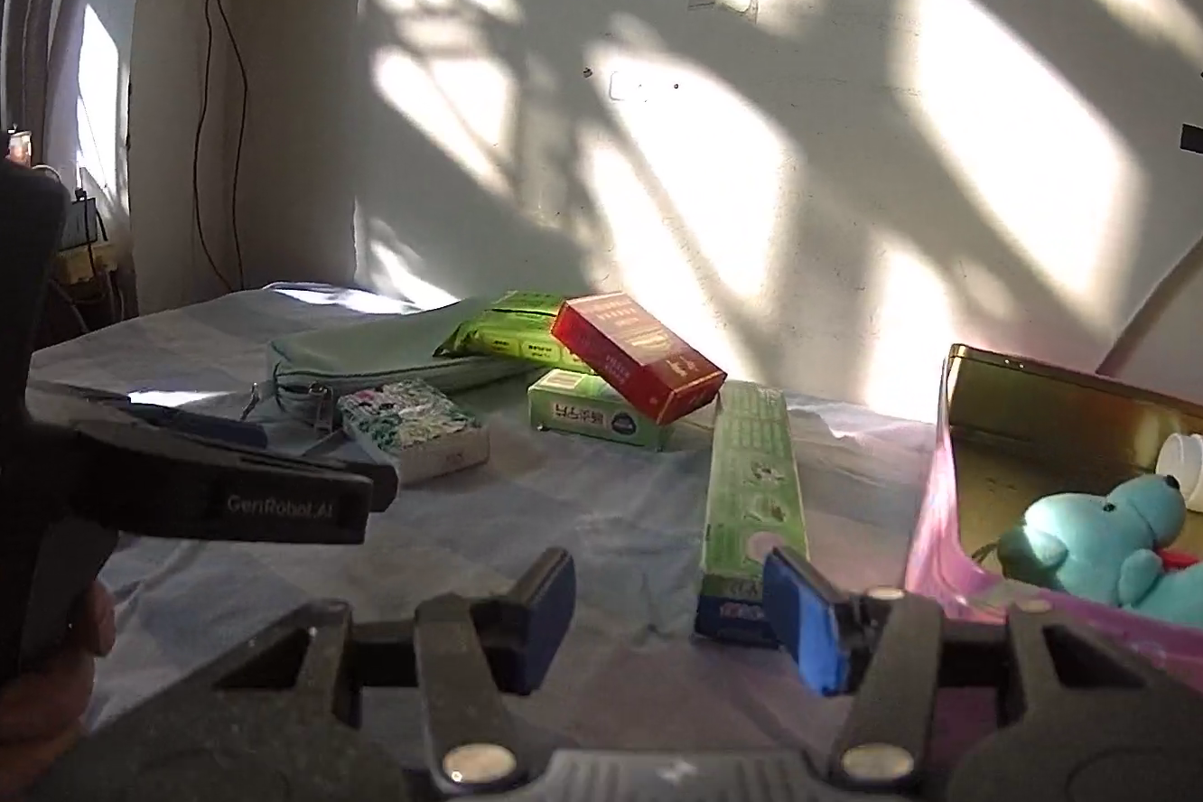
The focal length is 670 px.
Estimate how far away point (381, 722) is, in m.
0.164
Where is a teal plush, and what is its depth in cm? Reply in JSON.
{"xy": [1085, 545], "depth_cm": 21.5}
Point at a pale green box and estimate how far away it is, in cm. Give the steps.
Pixel: (753, 497)
Edge pixels: (706, 508), (803, 518)
Apparent span = √((803 - 706)² + (518 - 508)²) = 98 px
Real span ≈ 3.9 cm
Depth = focal length × real span / apparent span = 670 × 3.9 / 98 = 26.7 cm
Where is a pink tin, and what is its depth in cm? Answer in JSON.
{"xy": [1024, 432], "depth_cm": 42.9}
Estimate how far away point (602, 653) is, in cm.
22.4
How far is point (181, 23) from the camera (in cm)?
54.0
